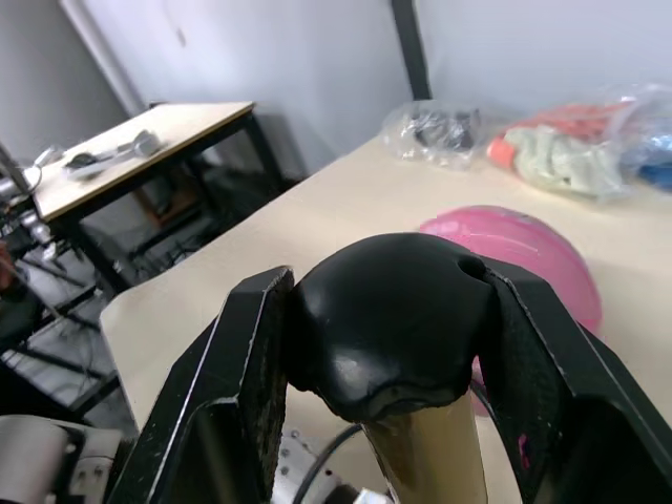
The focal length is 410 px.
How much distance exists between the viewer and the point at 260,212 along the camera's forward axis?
0.877 meters

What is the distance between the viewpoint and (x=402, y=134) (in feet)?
2.651

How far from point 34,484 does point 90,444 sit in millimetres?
36

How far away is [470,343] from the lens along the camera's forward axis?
0.234 ft

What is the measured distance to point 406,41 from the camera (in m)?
1.018

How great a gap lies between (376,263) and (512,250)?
0.242 metres

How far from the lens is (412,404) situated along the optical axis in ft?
0.227

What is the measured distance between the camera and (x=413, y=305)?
0.243 feet

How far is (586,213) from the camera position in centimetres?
52.3

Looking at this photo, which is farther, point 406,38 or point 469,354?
point 406,38

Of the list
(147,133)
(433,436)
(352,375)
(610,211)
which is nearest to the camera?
(352,375)

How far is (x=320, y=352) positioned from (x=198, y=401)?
0.024 m

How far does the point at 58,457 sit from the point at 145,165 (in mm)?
1230

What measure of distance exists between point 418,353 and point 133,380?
2.013ft

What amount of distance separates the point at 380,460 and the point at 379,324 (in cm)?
5.5

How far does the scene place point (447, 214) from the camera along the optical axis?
13.70 inches

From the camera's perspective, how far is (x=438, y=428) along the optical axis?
9.5cm

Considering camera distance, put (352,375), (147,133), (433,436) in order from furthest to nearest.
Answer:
(147,133), (433,436), (352,375)

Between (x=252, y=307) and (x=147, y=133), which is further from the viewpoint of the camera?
(x=147, y=133)

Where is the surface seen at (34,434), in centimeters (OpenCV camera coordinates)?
(-21.5, 13.3, 28.3)

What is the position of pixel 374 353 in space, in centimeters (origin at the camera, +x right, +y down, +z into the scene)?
(0.6, 1.8, 7.0)

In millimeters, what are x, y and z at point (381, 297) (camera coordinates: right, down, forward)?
(8, 10, 76)

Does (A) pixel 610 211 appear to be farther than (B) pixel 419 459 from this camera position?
Yes
